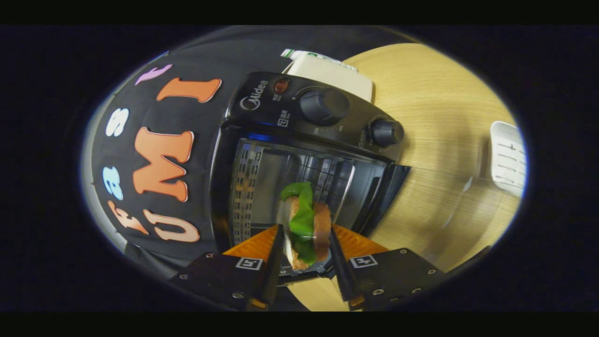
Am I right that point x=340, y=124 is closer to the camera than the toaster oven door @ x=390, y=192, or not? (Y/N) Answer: Y
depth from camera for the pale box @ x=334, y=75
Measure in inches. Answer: approx. 7.4 in
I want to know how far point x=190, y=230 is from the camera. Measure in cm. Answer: approx. 48.3 cm
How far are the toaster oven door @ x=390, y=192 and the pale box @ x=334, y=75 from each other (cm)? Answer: approx. 21.4 cm
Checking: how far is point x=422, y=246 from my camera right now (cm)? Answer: approx. 11.5 cm
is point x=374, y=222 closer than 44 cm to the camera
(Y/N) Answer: Y
